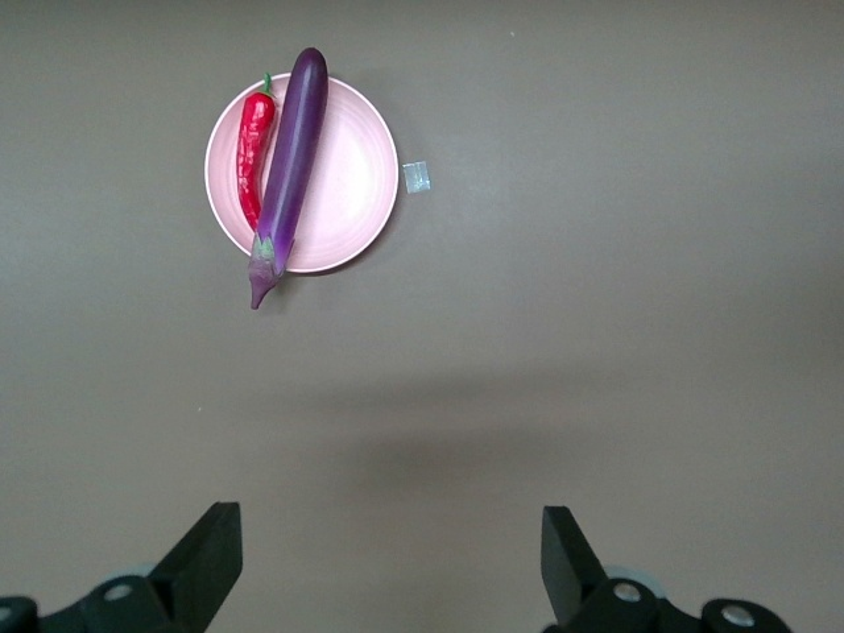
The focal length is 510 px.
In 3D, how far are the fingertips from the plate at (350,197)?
The plate at (350,197) is 419 millimetres away.

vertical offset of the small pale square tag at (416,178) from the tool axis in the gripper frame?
Looks like 179 millimetres up.

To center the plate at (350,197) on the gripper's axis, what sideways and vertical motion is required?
The gripper should go 69 millimetres left and 159 millimetres up.

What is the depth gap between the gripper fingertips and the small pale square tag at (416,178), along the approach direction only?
384 millimetres more.

